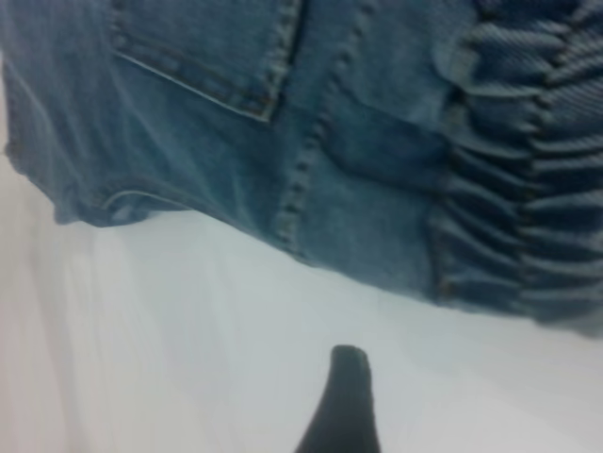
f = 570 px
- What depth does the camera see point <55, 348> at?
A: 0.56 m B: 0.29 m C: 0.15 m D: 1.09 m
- A
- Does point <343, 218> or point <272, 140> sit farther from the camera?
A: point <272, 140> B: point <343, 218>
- A
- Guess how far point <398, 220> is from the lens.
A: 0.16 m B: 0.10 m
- A
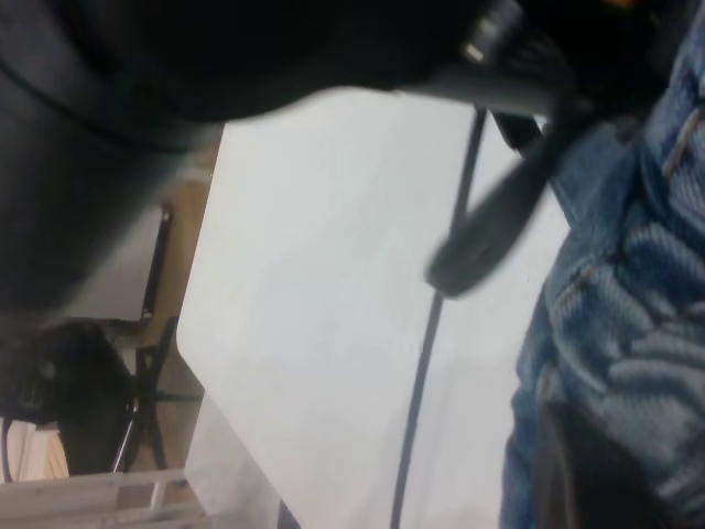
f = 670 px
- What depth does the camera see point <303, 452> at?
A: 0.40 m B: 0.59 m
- B
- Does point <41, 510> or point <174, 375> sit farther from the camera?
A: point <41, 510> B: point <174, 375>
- B
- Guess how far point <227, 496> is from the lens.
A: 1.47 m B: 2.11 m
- A
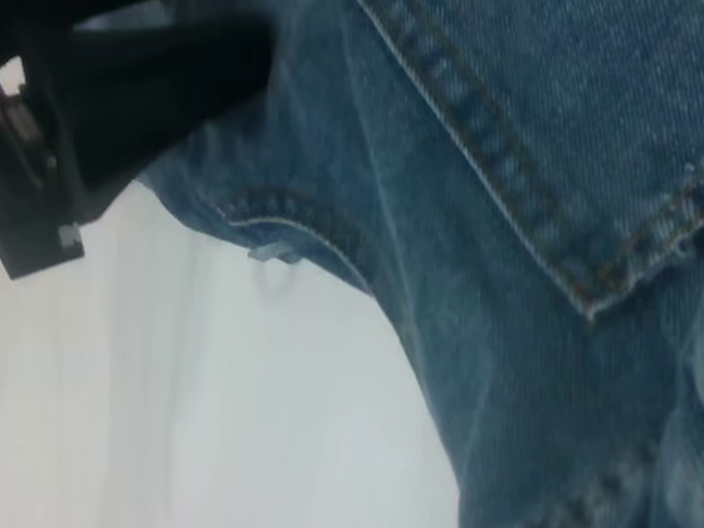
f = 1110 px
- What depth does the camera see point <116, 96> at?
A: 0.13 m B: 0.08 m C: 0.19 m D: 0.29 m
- D
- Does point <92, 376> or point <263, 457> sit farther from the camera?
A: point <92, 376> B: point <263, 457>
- A
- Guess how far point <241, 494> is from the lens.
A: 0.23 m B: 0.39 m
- B
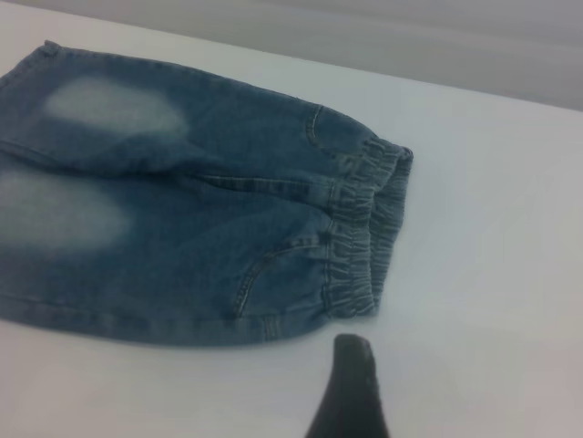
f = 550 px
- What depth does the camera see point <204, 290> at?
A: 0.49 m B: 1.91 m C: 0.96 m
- A
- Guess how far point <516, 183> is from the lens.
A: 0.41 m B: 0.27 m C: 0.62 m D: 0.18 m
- C
